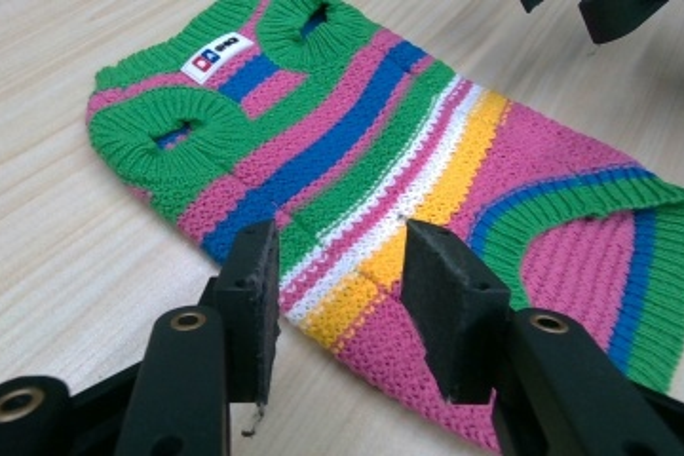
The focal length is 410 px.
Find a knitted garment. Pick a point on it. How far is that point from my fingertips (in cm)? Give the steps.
Where the fingertips would meet: pixel (341, 255), depth ≈ 11.4 cm
Knitted garment: pixel (284, 118), depth ≈ 19.2 cm
Ahead = object depth - fingertip depth = 19.2 - 11.4 = 7.8 cm
Right of the fingertips ≈ -2.0 cm
Down from the fingertips ≈ -5.8 cm
Distance = √(ahead² + right² + down²) = √(7.8² + (-2.0)² + (-5.8)²) = 9.9 cm
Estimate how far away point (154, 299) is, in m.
0.153
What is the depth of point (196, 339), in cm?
6.6
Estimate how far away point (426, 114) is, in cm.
19.6
